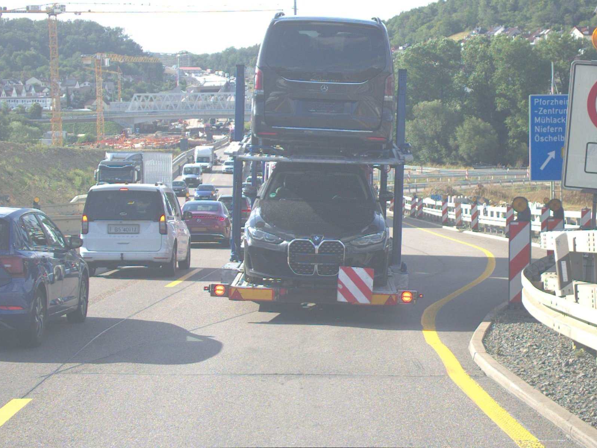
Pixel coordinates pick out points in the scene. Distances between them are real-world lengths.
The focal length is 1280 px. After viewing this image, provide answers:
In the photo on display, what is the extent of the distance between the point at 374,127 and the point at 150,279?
32.1 ft

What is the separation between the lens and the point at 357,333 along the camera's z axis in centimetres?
1493

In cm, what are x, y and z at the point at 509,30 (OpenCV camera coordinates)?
(265, -240, 1600)

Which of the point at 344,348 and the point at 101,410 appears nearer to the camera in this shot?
the point at 101,410

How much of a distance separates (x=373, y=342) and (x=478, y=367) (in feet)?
7.44

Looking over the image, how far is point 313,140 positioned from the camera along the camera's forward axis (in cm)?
1597

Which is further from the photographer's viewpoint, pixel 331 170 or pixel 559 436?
pixel 331 170

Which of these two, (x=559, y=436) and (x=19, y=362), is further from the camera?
(x=19, y=362)

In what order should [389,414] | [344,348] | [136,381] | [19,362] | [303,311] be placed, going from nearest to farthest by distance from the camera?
[389,414]
[136,381]
[19,362]
[344,348]
[303,311]

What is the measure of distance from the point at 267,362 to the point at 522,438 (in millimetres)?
4285

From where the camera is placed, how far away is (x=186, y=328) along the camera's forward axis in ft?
50.5

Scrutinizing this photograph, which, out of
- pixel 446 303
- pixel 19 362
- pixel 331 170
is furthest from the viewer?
pixel 446 303

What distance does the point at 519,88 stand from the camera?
628 inches

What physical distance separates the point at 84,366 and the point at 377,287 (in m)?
4.55

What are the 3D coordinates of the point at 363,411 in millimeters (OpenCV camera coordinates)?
(485, 1390, 9549)

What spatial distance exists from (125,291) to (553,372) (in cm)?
1136

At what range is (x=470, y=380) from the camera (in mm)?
11220

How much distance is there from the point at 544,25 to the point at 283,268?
14.5 ft

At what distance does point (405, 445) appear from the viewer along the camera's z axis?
27.0ft

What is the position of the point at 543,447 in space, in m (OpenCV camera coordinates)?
(1.57, 1.41, 8.16)

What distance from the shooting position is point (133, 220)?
24153 mm

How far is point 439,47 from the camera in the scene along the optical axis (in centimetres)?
1590

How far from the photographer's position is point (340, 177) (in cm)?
1723
